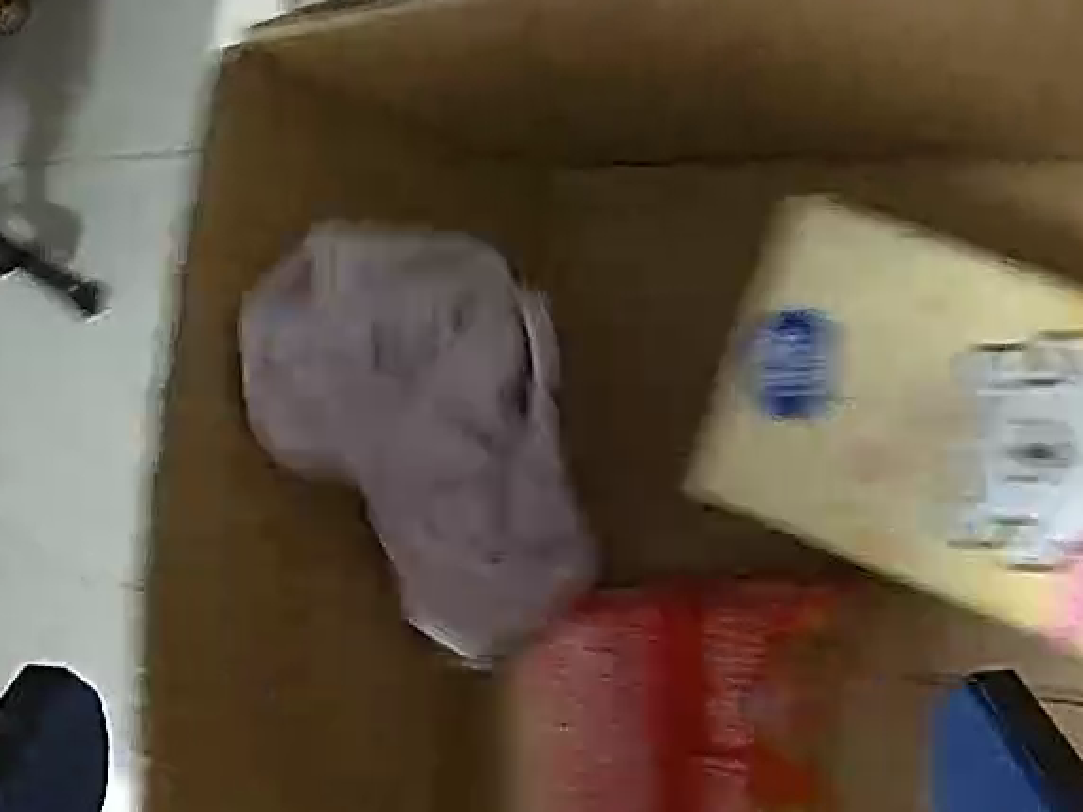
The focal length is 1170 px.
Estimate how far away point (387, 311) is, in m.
0.231
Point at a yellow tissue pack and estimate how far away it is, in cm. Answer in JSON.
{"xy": [977, 426], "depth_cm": 20.5}
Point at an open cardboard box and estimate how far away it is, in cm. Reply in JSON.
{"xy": [298, 744], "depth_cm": 26.6}
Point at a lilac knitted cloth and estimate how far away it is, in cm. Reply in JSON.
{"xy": [428, 406], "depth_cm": 23.4}
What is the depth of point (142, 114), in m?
1.613
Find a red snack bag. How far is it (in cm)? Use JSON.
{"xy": [676, 782], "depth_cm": 24.4}
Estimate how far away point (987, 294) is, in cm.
20.6
